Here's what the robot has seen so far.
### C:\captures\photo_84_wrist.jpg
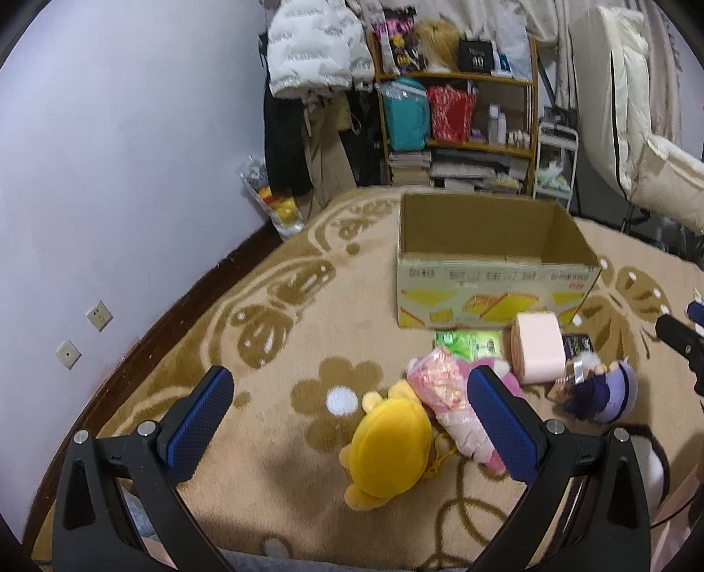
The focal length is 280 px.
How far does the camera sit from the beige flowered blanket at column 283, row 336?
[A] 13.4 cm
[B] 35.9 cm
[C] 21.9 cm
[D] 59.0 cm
[B]
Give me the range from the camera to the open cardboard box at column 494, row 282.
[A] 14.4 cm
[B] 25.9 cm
[B]
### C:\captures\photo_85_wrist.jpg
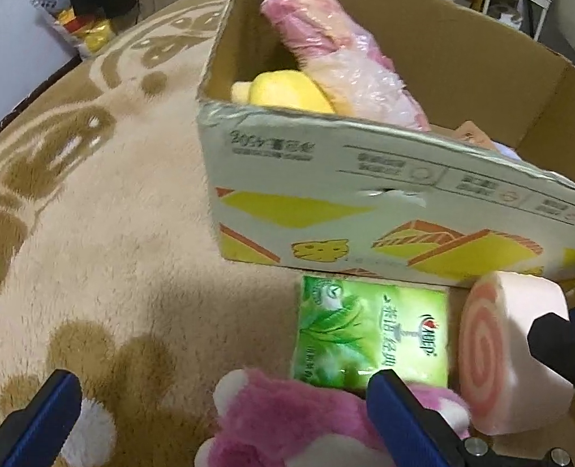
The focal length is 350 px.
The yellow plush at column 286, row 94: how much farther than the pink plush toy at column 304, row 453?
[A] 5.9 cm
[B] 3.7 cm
[B]
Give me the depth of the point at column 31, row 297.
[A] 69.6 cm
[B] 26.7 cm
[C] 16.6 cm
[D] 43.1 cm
[C]
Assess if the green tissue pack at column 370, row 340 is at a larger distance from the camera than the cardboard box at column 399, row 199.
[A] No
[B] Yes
[B]
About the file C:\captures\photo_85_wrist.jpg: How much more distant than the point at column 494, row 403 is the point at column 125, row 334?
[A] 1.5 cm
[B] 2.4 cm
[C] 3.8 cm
[C]
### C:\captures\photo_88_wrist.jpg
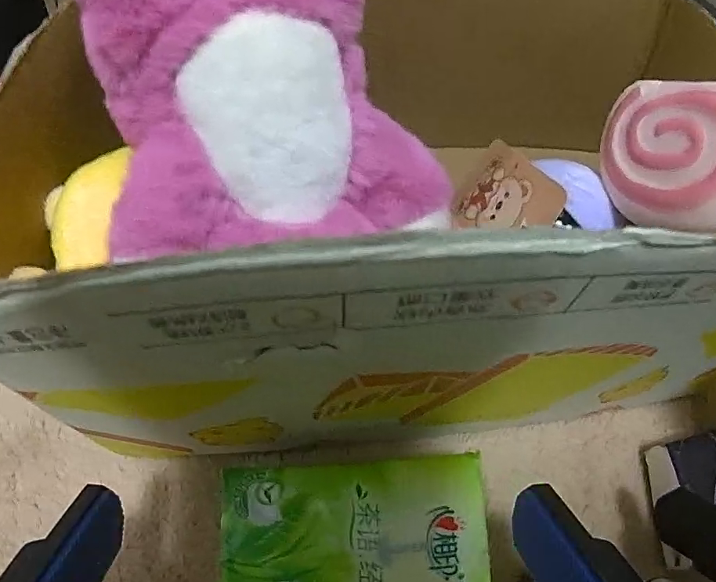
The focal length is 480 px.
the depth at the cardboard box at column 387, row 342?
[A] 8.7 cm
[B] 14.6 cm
[A]
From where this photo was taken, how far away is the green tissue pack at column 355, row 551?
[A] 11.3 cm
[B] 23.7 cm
[A]
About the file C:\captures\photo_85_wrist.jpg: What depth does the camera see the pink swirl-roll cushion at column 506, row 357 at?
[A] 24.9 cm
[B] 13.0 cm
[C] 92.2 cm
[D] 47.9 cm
[B]
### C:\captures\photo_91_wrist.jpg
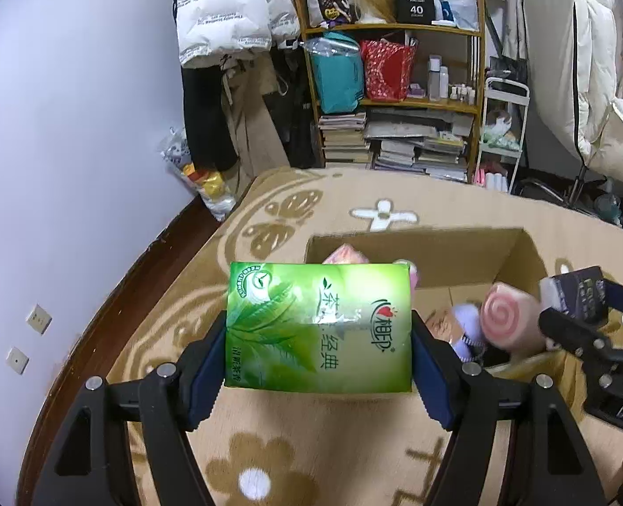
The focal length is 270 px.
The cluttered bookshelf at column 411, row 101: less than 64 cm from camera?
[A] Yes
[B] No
[B]
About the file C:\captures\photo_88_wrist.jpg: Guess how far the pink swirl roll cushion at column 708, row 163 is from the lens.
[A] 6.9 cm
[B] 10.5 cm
[B]
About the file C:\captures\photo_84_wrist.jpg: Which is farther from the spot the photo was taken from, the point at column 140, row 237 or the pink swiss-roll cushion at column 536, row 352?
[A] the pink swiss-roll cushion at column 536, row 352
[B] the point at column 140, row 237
[B]
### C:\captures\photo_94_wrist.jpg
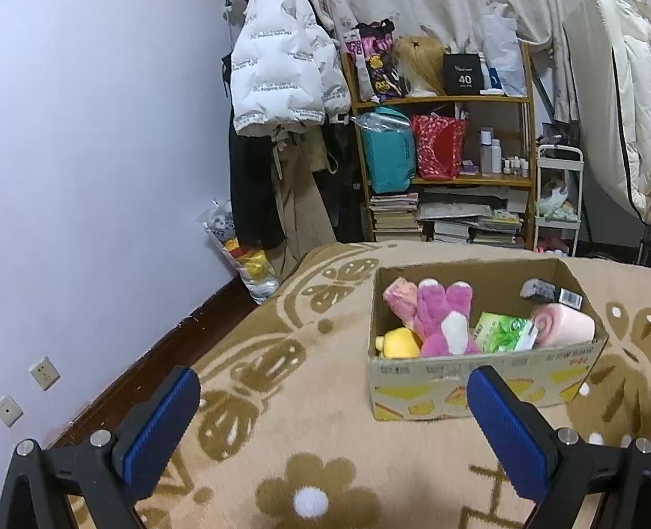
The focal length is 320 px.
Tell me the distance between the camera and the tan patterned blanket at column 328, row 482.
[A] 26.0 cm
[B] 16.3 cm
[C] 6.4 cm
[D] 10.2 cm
[A]
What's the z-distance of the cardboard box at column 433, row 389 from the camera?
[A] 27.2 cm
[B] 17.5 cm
[A]
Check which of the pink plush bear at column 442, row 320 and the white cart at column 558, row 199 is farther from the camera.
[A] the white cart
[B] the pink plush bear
[A]
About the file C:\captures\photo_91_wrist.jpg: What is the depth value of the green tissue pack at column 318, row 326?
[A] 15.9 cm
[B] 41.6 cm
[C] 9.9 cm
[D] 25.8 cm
[C]
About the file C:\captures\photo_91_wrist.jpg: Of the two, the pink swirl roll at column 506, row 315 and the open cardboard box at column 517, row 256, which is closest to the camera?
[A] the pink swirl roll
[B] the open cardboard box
[A]
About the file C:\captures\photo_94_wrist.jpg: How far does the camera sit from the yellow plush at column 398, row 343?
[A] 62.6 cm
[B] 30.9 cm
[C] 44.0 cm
[B]
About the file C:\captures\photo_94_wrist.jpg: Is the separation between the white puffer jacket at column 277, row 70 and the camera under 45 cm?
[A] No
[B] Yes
[A]
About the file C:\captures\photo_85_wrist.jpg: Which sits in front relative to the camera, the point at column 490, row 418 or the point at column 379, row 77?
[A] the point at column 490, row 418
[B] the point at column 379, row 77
[A]
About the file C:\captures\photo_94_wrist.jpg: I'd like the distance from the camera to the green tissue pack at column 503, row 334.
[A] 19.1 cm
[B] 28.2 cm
[B]
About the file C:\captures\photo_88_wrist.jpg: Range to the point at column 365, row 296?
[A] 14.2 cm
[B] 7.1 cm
[B]
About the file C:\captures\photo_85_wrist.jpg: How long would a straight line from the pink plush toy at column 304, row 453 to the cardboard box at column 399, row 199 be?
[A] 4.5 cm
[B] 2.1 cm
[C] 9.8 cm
[C]
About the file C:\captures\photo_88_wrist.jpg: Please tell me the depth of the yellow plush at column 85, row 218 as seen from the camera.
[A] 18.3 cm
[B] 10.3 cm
[B]
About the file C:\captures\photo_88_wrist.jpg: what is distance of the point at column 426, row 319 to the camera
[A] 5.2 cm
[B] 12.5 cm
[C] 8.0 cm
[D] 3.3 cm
[C]
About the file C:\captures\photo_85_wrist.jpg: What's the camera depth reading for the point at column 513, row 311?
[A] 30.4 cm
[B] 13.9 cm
[B]
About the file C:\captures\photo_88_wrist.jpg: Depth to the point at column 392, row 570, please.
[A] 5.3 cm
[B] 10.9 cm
[B]
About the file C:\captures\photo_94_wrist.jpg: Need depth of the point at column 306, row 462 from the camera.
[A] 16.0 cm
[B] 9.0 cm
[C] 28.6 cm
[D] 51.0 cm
[C]
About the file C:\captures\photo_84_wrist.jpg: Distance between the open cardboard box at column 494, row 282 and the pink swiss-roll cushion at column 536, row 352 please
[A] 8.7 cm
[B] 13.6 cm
[A]
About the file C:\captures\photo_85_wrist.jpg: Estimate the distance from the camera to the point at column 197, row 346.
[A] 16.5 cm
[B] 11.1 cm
[A]
